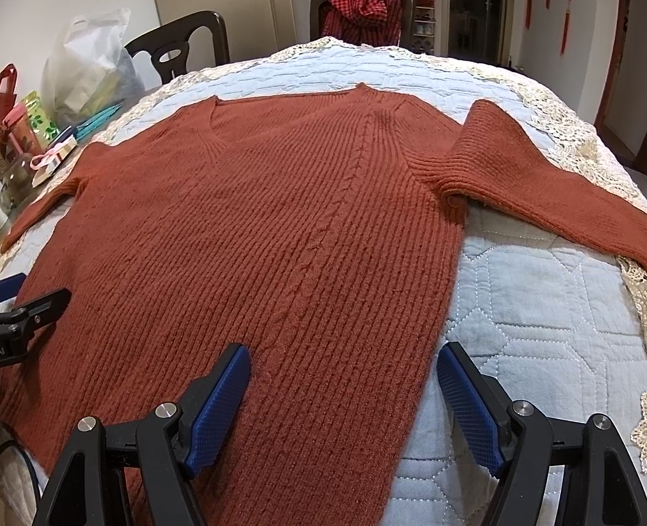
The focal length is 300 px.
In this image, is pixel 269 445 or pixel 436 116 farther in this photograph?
pixel 436 116

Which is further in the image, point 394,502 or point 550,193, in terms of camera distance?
point 550,193

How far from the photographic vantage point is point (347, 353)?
11.2 centimetres

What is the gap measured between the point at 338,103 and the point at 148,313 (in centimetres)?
24.7

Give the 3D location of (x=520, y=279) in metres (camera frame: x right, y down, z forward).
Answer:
(0.100, 0.008, 0.130)

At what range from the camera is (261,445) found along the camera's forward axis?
0.092 metres

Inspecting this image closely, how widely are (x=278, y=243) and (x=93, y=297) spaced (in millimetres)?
118

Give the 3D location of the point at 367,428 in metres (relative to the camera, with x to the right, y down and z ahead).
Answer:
(0.015, 0.058, 0.094)

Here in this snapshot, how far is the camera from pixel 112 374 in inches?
4.36

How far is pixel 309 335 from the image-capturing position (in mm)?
119

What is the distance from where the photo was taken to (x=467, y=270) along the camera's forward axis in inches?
5.43

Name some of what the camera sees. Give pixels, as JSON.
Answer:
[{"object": "red checked garment", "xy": [361, 5]}]

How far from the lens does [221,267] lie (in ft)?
0.480

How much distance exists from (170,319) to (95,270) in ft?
0.270

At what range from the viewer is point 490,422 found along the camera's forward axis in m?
0.063

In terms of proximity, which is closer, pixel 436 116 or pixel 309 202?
pixel 309 202

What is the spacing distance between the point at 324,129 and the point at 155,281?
0.570 feet

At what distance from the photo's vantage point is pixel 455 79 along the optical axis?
33.1 cm
